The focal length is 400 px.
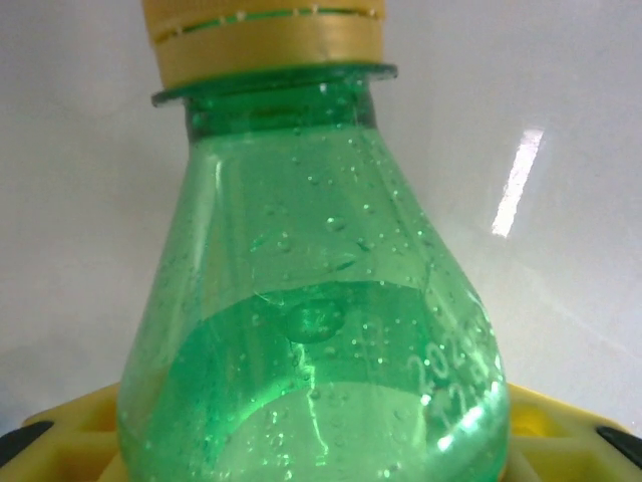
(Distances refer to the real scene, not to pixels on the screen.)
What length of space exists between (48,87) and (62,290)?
0.192 ft

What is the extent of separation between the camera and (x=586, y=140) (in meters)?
0.10

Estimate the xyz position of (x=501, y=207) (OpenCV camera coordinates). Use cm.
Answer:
(5.0, -0.9, 10.7)

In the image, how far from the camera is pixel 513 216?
0.11 metres

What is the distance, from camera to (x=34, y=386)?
132 mm

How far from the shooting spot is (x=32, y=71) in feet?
0.33

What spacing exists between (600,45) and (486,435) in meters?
0.09

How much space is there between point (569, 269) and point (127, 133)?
0.421ft

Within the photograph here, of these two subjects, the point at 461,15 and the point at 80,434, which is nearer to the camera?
the point at 80,434

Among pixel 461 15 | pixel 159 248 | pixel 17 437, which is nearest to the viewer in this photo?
pixel 17 437

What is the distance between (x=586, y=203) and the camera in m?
0.11

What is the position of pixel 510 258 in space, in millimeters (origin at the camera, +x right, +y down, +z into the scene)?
(54, 5, 112)

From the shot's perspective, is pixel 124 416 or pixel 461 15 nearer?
pixel 124 416

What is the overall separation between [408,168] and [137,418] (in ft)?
0.27

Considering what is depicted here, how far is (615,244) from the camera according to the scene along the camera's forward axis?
0.11 m

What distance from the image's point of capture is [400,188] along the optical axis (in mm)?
106

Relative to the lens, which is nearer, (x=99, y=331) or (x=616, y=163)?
(x=616, y=163)

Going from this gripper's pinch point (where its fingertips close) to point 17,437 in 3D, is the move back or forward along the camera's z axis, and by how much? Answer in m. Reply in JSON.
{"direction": "back", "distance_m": 0.033}

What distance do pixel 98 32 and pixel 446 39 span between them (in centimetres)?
8.6

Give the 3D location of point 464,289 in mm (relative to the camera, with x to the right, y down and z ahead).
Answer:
(42, 14, 115)

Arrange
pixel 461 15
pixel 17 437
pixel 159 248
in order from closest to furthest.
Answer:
1. pixel 17 437
2. pixel 461 15
3. pixel 159 248

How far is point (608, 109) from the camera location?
9.8 centimetres

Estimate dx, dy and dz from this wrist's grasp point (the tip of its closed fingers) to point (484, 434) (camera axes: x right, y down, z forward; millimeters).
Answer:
(25, -3, -31)

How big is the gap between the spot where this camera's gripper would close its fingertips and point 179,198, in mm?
62

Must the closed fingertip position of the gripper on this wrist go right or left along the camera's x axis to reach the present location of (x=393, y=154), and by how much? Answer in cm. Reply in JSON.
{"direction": "right", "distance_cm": 1.8}

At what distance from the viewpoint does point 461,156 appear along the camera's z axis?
10.3 cm

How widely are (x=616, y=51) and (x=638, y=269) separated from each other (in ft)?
0.20
